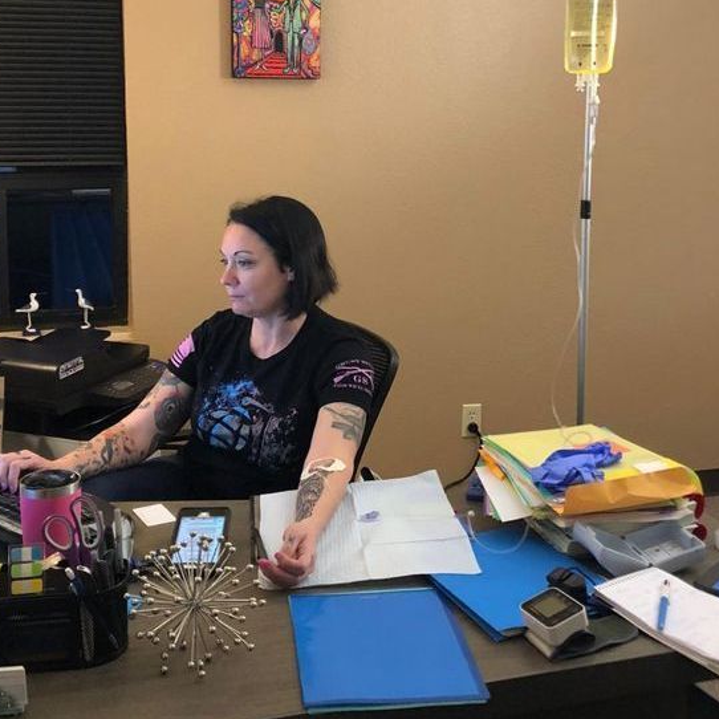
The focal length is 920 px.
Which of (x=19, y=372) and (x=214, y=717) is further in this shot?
(x=19, y=372)

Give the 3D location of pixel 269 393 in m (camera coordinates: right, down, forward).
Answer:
(-0.19, 0.07, 1.92)

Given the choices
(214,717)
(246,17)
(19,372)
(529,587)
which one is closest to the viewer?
(214,717)

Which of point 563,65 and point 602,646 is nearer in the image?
point 602,646

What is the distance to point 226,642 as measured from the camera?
1168mm

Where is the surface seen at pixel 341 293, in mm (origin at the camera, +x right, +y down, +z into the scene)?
(-63, -229, 3205)

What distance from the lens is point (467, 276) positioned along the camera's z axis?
3298 millimetres

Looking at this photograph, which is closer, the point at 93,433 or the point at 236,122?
the point at 93,433

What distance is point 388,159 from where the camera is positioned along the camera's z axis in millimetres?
3154

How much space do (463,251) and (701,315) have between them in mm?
987

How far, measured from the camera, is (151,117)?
9.65 ft

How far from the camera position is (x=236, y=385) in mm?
1952

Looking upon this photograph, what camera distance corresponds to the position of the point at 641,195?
134 inches

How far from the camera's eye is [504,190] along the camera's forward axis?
10.8 ft

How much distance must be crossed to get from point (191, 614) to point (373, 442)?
213 centimetres

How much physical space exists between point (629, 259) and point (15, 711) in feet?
9.43

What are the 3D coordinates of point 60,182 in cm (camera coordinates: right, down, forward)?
(-100, -59, 303)

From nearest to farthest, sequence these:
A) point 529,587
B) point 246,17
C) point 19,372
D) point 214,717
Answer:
1. point 214,717
2. point 529,587
3. point 19,372
4. point 246,17

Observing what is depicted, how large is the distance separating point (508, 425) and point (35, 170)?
1.89 meters

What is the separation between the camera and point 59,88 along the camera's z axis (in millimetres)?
2925

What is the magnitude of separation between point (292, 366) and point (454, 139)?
5.17 feet

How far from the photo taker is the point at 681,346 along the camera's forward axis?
11.7 feet

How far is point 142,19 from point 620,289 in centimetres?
194
